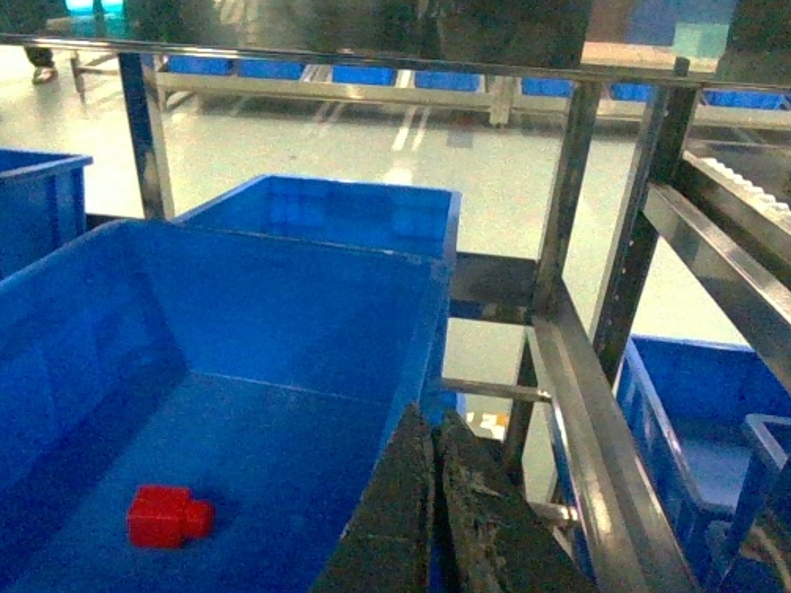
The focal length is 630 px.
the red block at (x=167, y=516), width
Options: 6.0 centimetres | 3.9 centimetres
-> 6.0 centimetres
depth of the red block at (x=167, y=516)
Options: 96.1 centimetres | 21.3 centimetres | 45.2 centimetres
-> 45.2 centimetres
